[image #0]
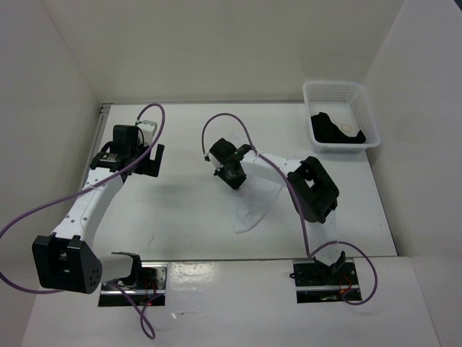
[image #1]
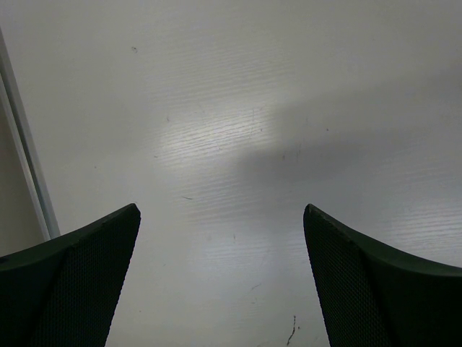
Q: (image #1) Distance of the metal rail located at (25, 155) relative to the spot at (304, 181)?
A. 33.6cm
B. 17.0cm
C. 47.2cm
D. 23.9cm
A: A
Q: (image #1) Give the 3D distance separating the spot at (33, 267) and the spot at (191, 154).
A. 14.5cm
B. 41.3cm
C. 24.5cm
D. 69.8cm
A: C
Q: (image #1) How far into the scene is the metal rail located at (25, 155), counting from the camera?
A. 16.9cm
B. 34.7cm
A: B
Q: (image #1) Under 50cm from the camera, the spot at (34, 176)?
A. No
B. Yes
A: B
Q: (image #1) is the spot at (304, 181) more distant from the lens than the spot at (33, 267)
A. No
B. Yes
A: B
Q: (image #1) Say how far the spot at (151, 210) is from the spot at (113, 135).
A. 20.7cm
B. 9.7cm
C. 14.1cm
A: B
